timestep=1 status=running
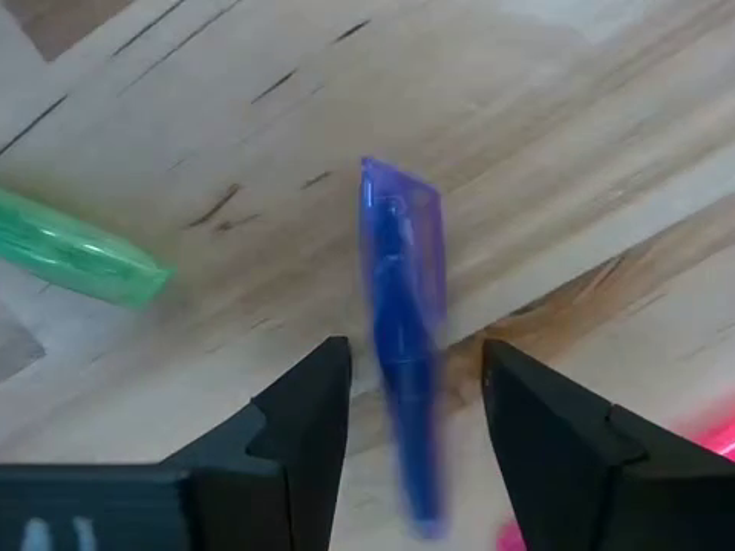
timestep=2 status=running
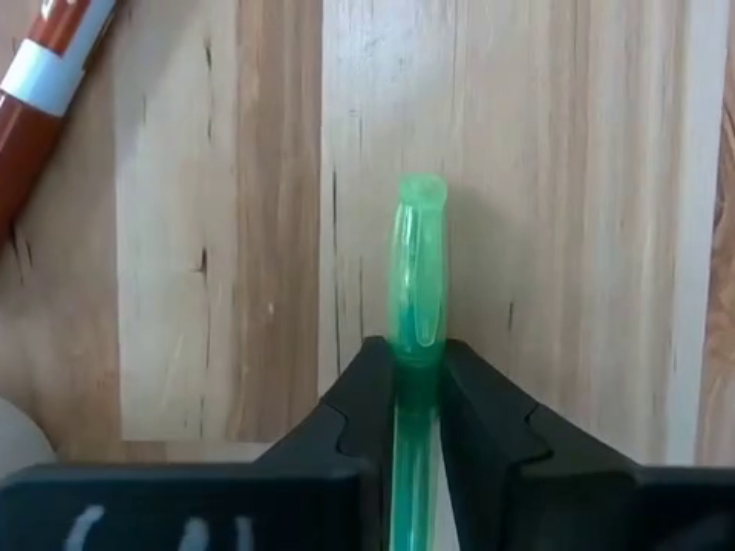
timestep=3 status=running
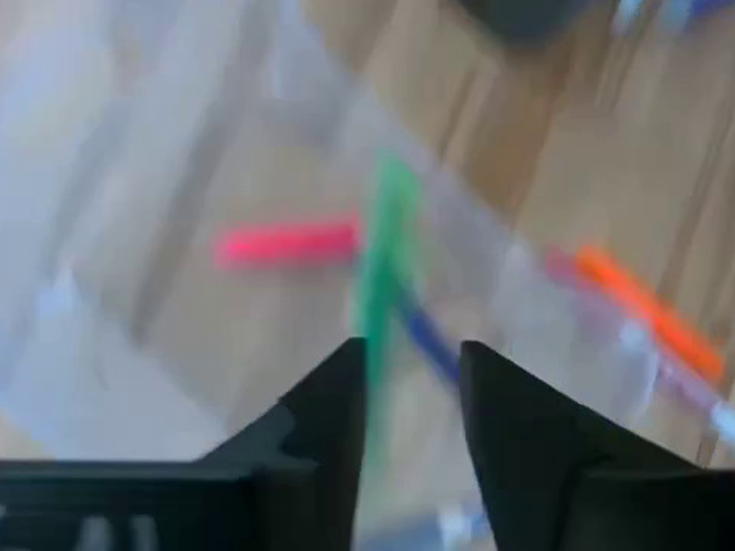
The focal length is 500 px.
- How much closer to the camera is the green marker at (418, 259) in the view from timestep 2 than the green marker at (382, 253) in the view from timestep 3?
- 12.1 centimeters
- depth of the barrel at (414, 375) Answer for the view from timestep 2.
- About 9.7 centimeters
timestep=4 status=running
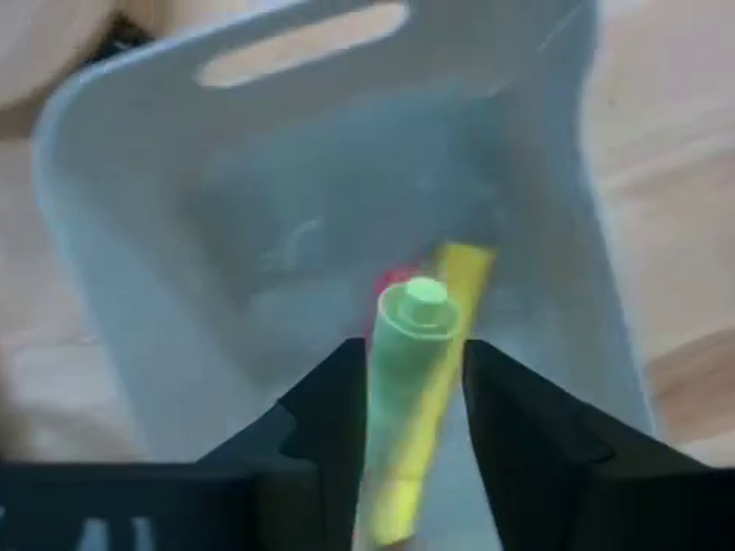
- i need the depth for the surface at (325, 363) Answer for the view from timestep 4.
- About 9.2 centimeters
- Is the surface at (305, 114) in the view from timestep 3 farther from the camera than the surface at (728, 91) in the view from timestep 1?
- Yes
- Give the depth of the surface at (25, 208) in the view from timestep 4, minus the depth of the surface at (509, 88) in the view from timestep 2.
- 9.9 centimeters
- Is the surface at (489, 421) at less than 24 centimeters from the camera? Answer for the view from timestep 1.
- Yes
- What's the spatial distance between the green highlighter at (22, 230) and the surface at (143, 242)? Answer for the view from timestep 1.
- About 2.1 centimeters
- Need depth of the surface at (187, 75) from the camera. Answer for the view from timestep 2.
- About 9.8 centimeters
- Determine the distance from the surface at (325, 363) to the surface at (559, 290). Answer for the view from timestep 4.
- About 13.5 centimeters
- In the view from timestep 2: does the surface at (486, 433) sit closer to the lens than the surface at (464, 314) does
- Yes
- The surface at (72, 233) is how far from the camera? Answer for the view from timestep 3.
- About 20.6 centimeters
